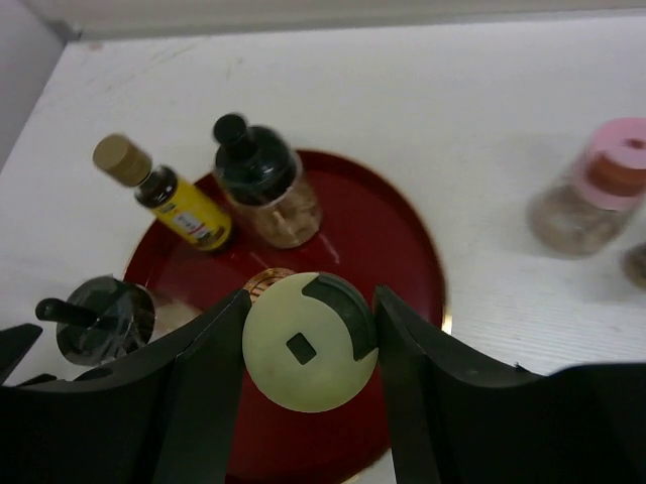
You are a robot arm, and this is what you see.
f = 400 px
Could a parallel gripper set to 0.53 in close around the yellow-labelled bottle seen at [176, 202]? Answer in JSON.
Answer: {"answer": false}
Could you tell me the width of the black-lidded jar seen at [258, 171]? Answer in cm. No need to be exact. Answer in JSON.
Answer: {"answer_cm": 6}
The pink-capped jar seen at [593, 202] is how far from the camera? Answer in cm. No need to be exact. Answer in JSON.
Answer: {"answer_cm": 25}
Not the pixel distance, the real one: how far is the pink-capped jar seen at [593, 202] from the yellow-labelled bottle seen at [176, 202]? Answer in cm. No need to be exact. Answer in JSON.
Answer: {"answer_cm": 29}
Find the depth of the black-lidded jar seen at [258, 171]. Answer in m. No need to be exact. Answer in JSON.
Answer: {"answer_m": 0.28}
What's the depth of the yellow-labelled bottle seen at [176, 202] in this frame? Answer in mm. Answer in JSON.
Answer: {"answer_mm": 304}
